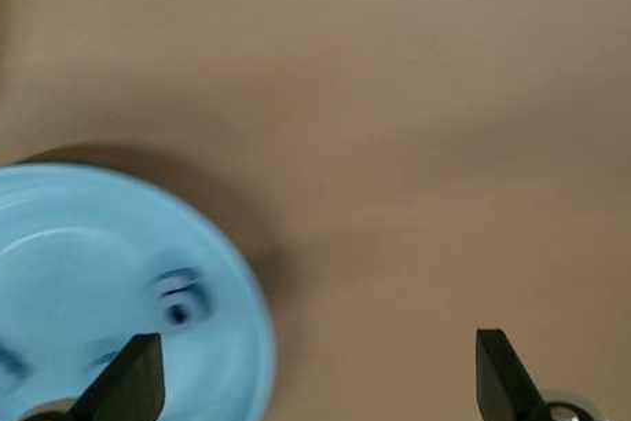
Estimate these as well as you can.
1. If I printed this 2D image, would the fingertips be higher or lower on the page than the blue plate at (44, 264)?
Lower
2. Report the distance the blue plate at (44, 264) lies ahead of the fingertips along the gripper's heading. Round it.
4 in
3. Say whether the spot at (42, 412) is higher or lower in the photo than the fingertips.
Lower
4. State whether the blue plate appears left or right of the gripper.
Left
